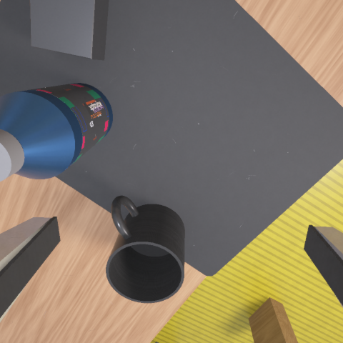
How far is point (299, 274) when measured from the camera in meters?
1.309

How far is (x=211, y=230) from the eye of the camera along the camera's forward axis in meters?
0.342

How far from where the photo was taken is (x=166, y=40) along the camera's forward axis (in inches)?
10.29

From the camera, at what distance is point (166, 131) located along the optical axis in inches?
11.65

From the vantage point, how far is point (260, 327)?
132.1 cm

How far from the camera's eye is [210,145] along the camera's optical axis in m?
0.299

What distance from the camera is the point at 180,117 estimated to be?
289mm

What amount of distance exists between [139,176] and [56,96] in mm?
144

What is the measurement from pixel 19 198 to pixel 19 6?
217mm

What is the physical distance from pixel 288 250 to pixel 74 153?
130.7 cm

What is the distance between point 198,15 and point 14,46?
0.620 ft

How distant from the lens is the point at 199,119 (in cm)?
28.9

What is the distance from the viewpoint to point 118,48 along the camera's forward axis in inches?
10.50

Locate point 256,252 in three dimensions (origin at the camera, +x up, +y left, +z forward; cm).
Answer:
(-40.0, -42.2, 127.2)

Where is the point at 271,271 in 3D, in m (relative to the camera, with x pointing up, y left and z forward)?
(-0.507, -0.512, 1.310)

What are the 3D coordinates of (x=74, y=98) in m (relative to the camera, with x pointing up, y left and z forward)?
(0.061, 0.080, 0.219)

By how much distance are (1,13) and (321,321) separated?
1.822 meters
